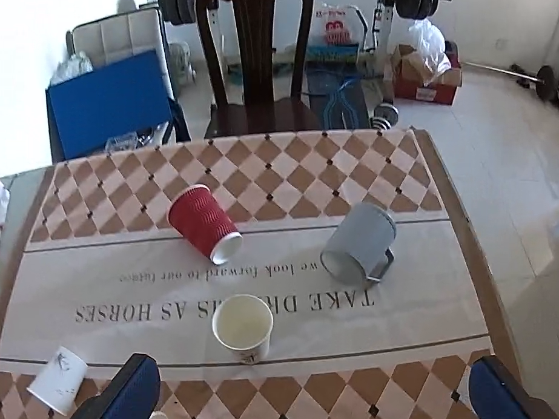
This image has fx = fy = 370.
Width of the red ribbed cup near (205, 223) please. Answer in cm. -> Roughly 7.5 cm
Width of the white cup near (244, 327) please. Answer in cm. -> Roughly 7.9 cm
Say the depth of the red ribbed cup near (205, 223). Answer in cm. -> Roughly 55.7 cm
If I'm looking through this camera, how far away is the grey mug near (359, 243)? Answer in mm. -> Roughly 533 mm
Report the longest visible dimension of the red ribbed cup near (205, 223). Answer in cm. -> Roughly 12.8 cm
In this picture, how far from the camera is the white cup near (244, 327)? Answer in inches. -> Roughly 18.5 in
